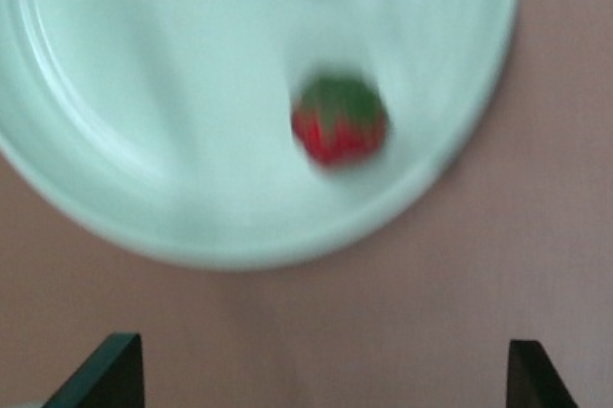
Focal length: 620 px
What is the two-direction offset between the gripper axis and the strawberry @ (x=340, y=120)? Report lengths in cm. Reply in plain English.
The in-plane displacement from the gripper axis to the strawberry @ (x=340, y=120) amounts to 0.2 centimetres to the right and 6.5 centimetres up.
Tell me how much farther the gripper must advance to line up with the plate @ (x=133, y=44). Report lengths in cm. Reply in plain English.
Along the tool axis, the plate @ (x=133, y=44) sits beyond the tool tip by 7.0 centimetres.
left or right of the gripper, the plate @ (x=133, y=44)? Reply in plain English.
In the photo, the plate @ (x=133, y=44) is found to the left of the gripper.
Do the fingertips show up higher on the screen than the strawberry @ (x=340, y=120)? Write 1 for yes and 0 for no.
0.
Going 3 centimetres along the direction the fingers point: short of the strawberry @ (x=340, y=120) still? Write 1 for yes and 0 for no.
1
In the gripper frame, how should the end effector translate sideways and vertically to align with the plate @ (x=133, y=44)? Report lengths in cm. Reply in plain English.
The alignment correction needed for the plate @ (x=133, y=44) in the tool frame is 7.4 centimetres to the left and 9.1 centimetres up.
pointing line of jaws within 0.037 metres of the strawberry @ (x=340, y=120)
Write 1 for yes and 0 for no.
0
